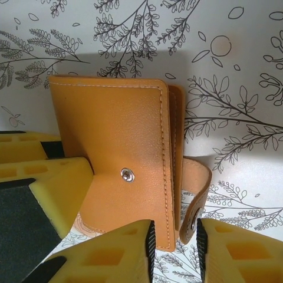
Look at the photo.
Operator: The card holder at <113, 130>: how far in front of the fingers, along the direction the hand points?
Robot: The card holder at <113, 130> is 4.1 centimetres ahead.
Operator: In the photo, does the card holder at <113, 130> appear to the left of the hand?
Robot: yes
